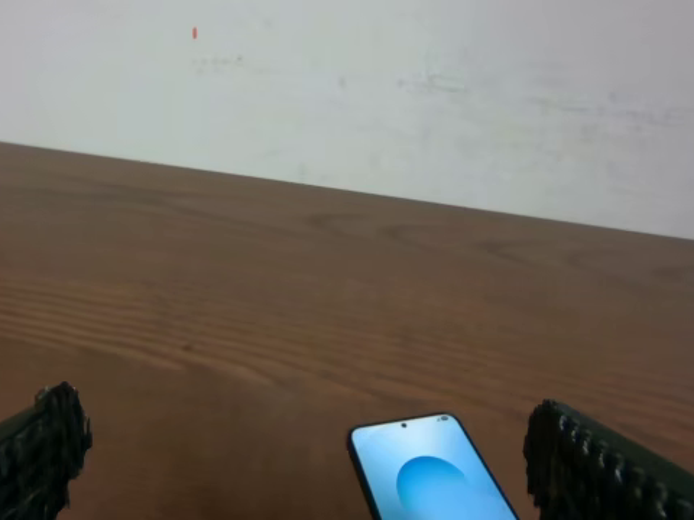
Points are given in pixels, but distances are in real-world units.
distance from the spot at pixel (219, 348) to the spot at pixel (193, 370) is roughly 3 cm
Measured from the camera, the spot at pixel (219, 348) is 34 cm away.
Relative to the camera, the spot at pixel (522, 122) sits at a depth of 57 cm.
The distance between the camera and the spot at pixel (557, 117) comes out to 57 cm.
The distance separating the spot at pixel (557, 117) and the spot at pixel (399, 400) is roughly 42 cm.
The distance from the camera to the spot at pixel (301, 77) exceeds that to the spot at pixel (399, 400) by 23 cm.
